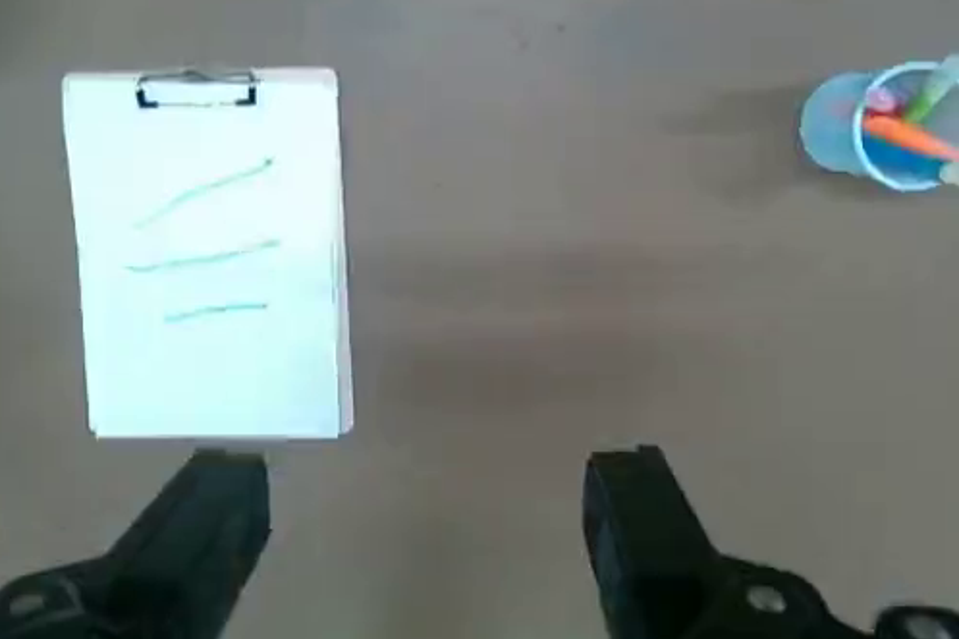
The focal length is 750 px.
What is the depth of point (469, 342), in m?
0.639
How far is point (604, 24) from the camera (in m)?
0.601
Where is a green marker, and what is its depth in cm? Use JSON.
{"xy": [938, 89], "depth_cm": 51.7}
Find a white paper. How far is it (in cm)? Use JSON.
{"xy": [213, 336], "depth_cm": 63.0}
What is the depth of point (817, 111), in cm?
59.4
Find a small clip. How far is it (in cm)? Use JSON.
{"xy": [197, 89], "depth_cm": 59.6}
